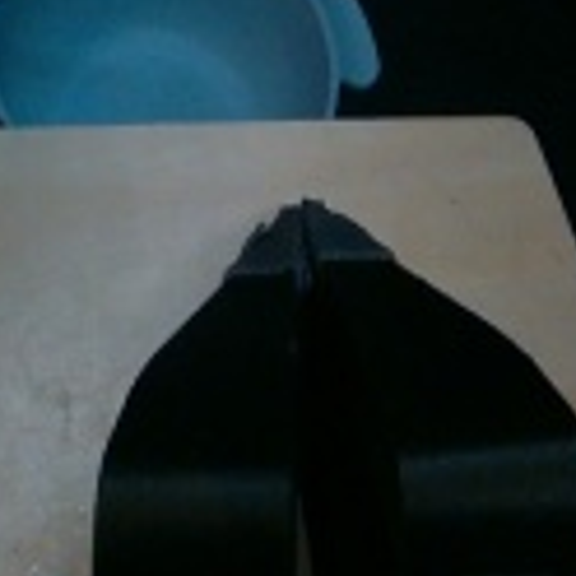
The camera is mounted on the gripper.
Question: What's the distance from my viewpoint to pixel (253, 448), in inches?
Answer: 3.0 inches

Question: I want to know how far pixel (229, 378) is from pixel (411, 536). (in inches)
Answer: 1.0 inches

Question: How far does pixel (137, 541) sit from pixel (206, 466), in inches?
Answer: 0.3 inches

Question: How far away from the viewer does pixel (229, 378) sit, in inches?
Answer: 3.5 inches

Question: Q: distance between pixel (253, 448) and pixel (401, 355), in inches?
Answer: 0.9 inches

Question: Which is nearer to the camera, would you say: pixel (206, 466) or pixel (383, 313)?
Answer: pixel (206, 466)

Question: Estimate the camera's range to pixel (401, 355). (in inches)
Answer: 3.6 inches

